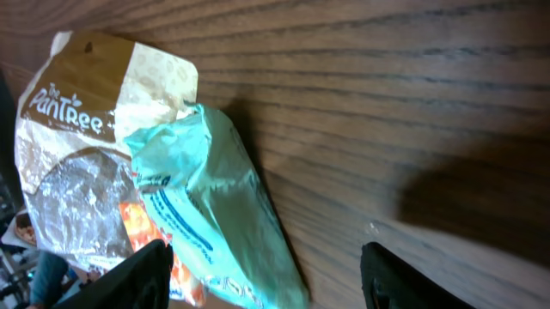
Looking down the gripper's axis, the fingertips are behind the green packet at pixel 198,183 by 2.5 centimetres.
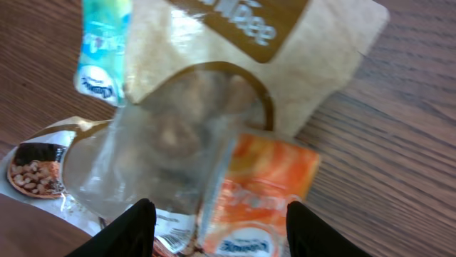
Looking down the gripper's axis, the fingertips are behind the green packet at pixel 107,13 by 9.4 centimetres.
